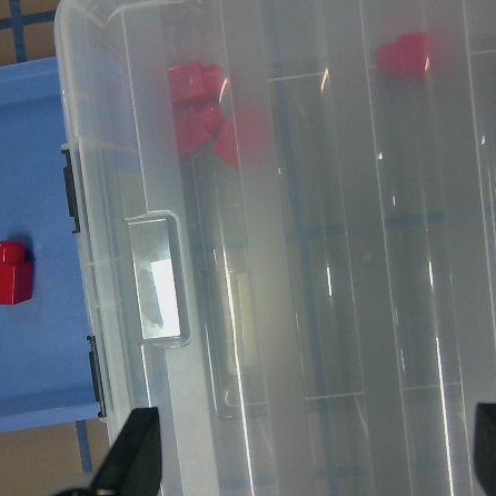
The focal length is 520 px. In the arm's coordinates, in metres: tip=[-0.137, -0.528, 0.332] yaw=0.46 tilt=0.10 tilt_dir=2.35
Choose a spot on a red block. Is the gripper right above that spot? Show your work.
Red block: pixel (6, 275)
Spot straight below the gripper: (301, 285)
Offset right in the picture ≈ -0.272 m
Offset up in the picture ≈ 0.018 m
Picture right, in the arm's axes = (cos(yaw), sin(yaw)) = (cos(0.46), sin(0.46)) = (0.896, 0.444)
Picture up, in the arm's axes = (-sin(yaw), cos(yaw)) = (-0.444, 0.896)
Move = offset right · picture right + offset up · picture up = -0.272 · (0.896, 0.444) + 0.018 · (-0.444, 0.896) = (-0.252, -0.105) m
New position = tip + move = (-0.137, -0.528) + (-0.252, -0.105) = (-0.389, -0.633) m
Length of the move = √((-0.252)² + (-0.105)²) = 0.273 m
Lined up (within 0.02 m)? 0.273 ≥ 0.02, so no
